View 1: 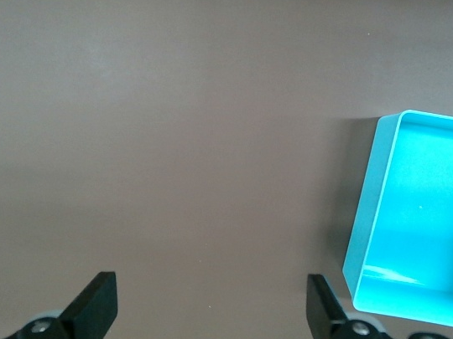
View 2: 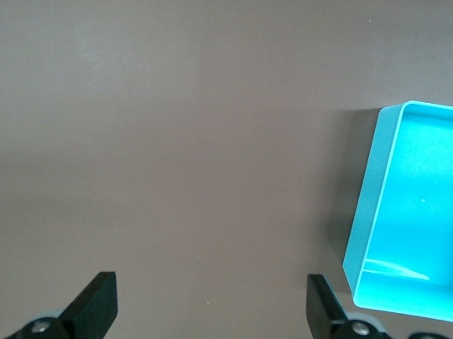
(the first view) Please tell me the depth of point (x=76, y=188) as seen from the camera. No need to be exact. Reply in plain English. About 61cm from the camera.
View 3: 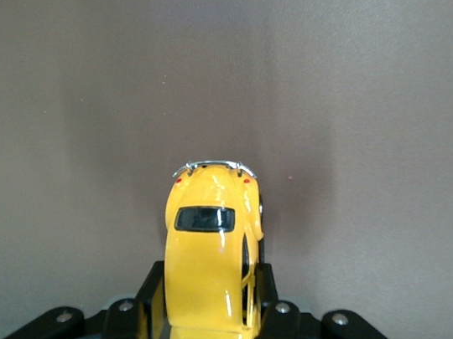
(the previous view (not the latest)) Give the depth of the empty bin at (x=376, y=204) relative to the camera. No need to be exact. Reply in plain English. Estimated at 47cm.
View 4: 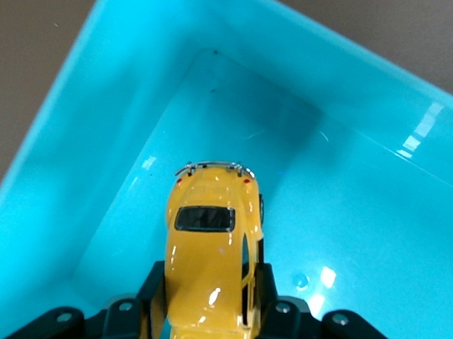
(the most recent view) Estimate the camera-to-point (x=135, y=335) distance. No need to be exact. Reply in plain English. The depth is 10cm.
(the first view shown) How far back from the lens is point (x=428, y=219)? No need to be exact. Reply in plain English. Roughly 58cm.
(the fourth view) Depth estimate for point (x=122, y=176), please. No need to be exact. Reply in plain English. Somewhere near 24cm.
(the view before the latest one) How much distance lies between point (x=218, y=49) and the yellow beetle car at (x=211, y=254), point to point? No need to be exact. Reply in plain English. It comes to 10cm.
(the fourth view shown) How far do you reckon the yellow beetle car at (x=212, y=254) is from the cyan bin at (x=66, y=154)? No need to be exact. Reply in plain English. It's about 10cm.
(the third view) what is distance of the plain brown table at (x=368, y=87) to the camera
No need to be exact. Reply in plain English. 15cm.
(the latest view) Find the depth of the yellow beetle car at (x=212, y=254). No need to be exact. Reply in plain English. It's 14cm away.
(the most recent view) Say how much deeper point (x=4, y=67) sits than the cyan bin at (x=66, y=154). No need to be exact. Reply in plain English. 10cm behind.
